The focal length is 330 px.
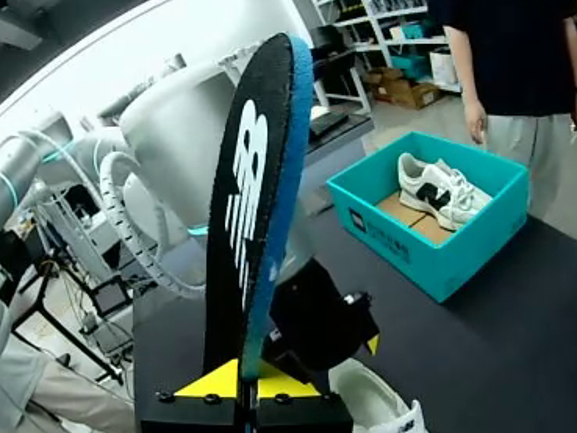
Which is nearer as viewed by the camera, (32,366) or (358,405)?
(358,405)

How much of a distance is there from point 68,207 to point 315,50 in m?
3.097

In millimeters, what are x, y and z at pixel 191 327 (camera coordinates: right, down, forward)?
(-238, 276, 760)

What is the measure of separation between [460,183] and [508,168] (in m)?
0.120

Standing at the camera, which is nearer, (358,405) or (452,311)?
(358,405)

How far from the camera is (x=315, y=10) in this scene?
4344 millimetres

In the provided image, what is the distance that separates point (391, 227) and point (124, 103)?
4.309 feet

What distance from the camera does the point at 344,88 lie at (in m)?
3.962

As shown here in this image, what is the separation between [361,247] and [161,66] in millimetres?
1319

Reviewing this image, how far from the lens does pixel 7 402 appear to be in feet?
2.018

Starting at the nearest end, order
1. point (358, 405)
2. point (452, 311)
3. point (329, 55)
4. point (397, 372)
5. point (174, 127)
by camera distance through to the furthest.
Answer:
point (174, 127)
point (358, 405)
point (397, 372)
point (452, 311)
point (329, 55)

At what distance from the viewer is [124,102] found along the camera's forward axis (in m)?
1.327

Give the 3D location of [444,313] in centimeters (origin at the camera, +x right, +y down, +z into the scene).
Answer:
(28.7, 16.8, 52.9)

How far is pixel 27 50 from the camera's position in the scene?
9.954 ft

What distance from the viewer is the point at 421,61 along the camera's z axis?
133.76 inches

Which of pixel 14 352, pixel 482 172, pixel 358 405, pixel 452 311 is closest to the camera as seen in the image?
pixel 358 405

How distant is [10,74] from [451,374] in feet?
17.581

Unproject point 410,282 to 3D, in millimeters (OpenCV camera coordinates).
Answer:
(247, 127, 620)

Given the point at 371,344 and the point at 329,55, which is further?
the point at 329,55

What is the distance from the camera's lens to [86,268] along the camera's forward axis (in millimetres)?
1843

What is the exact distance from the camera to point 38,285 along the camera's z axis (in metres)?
1.551

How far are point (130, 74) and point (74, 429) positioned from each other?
417.3 centimetres

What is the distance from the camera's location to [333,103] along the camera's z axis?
14.203 feet
